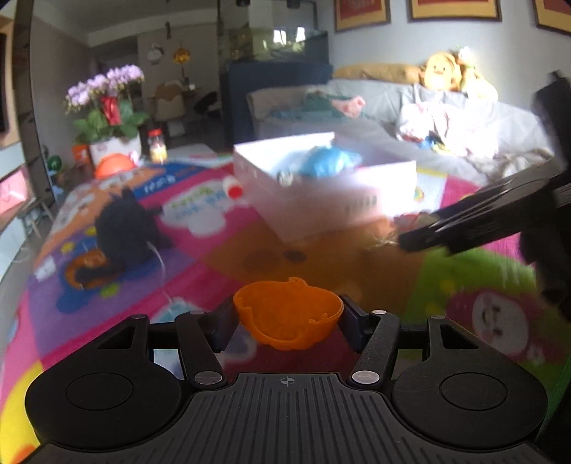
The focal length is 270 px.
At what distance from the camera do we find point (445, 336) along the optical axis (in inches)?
3.21

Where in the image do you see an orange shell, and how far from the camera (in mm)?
(287, 312), 140 mm

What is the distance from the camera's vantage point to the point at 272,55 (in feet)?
6.585

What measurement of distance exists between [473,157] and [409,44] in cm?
112.8

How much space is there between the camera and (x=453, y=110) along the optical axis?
3.096ft

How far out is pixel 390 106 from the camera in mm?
1435

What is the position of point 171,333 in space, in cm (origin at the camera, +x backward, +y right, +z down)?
(-9.0, -4.3, 3.7)

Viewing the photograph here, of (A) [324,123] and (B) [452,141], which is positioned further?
(A) [324,123]

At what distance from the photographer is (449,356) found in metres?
0.062

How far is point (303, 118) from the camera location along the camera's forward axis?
1459 mm

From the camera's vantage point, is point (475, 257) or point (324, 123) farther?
point (324, 123)

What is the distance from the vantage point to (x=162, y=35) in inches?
144.59

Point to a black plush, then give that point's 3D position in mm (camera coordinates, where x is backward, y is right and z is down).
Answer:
(123, 227), at (-232, -162, -9)

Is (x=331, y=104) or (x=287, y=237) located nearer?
(x=287, y=237)

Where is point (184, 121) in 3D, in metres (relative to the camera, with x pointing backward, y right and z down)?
(-3.656, -1.575, -1.775)

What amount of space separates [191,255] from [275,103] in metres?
1.860

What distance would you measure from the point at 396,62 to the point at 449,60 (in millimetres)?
493

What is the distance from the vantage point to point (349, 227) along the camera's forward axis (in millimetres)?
309

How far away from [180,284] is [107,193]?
0.295 m
